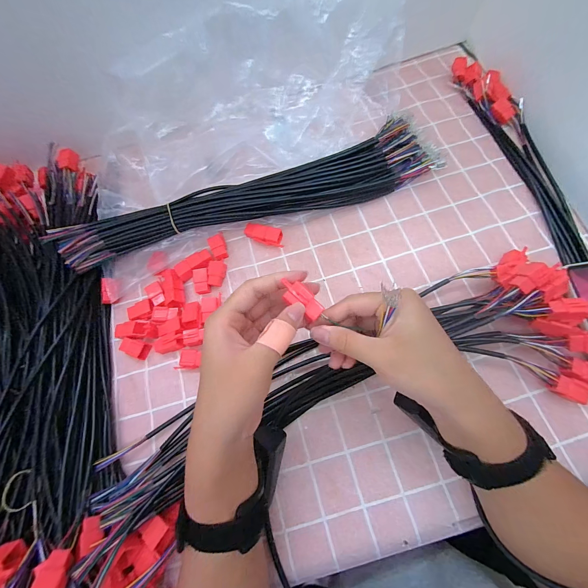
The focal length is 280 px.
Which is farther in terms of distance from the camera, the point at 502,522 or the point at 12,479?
the point at 12,479

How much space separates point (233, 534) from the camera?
0.638 feet

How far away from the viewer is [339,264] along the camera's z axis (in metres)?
0.365

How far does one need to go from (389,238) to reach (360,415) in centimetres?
22.0

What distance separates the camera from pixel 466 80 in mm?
443

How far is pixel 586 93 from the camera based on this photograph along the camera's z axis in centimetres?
36.4

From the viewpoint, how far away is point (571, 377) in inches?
10.98

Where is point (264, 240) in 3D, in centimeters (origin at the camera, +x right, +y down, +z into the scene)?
(-3.9, -7.0, 37.4)

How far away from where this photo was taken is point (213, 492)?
7.37 inches

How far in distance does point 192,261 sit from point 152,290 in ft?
0.200

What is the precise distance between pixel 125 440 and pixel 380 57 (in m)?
0.599

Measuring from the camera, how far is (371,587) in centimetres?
32.6

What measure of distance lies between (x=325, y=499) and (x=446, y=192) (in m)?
0.396

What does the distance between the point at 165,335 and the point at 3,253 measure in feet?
0.794

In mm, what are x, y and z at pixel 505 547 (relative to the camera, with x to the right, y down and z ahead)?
(176, 211, 236)

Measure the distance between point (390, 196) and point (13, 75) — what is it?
782 mm

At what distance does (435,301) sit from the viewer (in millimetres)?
337

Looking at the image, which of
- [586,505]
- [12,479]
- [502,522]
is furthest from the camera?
[12,479]

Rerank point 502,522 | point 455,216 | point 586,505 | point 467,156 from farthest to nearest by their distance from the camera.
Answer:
1. point 467,156
2. point 455,216
3. point 502,522
4. point 586,505

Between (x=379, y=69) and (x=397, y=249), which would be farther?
(x=379, y=69)

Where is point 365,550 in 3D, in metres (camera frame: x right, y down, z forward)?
(0.066, 0.236, 0.261)

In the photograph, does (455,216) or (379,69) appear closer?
(455,216)

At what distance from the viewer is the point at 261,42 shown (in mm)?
377
